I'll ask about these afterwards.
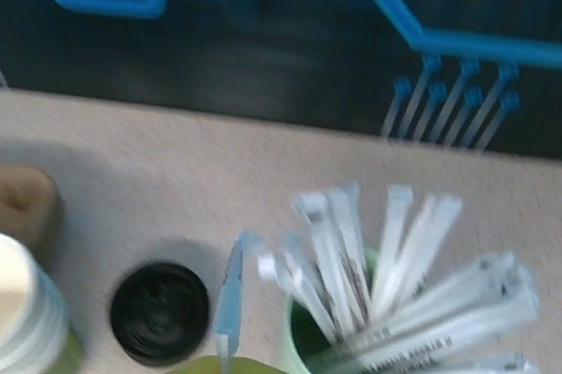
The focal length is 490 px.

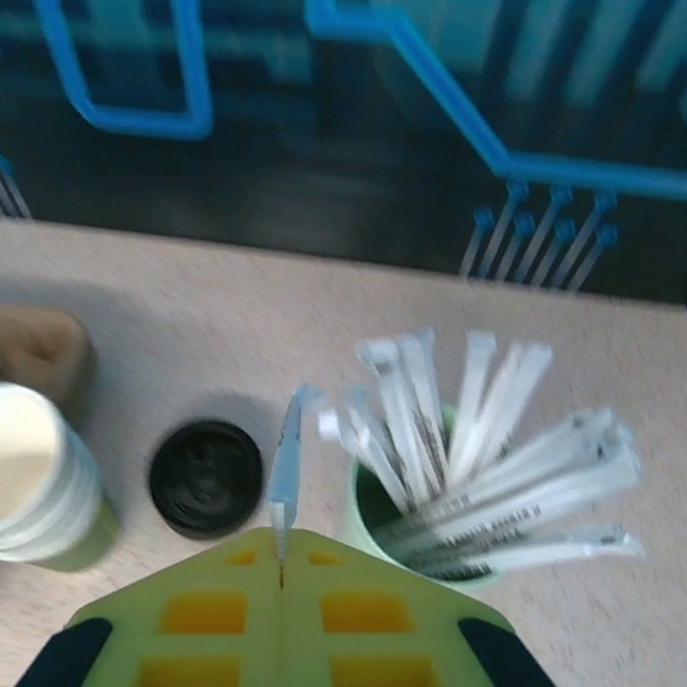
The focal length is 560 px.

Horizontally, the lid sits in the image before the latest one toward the left.
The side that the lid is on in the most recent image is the left.
